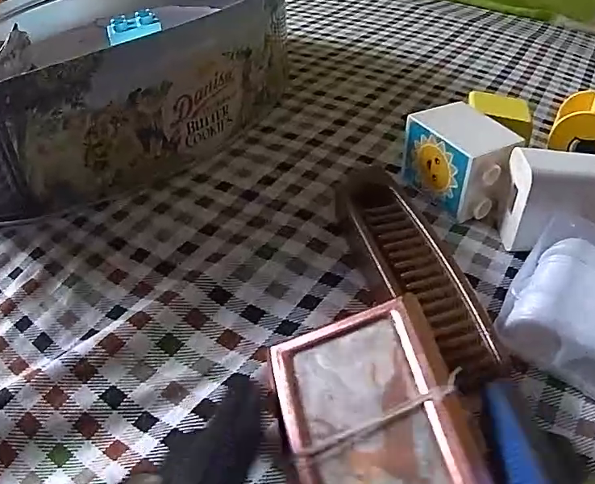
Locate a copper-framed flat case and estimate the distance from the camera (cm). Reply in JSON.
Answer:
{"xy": [389, 464], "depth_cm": 9.4}

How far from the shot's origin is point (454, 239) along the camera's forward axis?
0.179 meters

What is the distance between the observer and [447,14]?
39.9 centimetres

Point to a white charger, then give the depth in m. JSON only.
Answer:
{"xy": [574, 198], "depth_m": 0.153}

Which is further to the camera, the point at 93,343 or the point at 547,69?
the point at 547,69

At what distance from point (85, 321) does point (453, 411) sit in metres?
0.123

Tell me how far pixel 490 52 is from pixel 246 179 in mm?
234

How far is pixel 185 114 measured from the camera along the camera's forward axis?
20.7 cm

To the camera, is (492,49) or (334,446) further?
(492,49)

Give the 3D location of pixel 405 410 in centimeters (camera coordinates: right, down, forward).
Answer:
(2.3, 3.6, 10.1)

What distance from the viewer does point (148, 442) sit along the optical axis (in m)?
0.122

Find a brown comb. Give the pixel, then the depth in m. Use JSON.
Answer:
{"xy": [421, 270], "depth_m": 0.147}

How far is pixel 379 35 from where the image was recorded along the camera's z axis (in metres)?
0.359

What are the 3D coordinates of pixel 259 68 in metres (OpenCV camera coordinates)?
(-0.020, -0.085, 0.234)

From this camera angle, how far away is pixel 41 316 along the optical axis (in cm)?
16.0

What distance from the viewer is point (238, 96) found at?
227 millimetres

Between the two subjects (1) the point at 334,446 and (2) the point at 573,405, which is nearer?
(1) the point at 334,446

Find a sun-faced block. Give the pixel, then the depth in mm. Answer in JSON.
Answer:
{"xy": [453, 157], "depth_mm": 177}

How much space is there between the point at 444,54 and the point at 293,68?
0.370ft

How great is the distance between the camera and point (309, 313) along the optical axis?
0.155m
